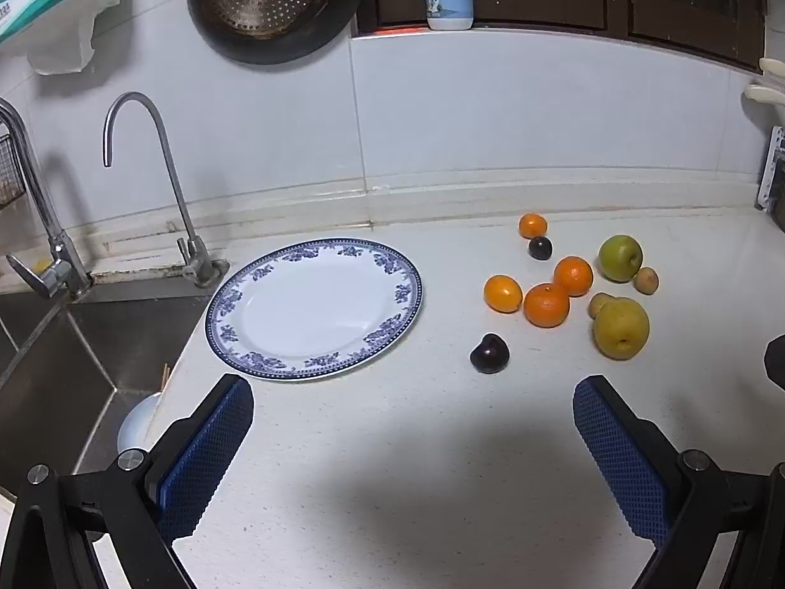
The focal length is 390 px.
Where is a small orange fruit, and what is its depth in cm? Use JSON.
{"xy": [545, 304], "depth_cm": 31.8}
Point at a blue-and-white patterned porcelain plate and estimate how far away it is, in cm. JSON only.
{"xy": [317, 307], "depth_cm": 37.2}
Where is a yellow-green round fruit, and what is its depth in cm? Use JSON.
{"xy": [619, 327], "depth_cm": 27.0}
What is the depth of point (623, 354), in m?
0.275
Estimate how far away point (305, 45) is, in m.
0.384
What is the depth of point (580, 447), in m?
0.225
